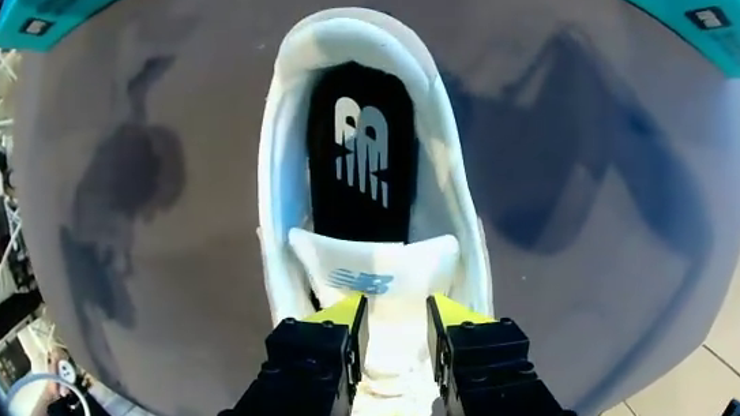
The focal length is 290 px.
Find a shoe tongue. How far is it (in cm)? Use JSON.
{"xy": [390, 270], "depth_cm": 10.2}
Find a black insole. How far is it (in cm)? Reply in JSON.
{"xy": [360, 119], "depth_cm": 14.8}
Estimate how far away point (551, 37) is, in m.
0.19
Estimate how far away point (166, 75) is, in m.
0.17
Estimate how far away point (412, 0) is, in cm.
17.5
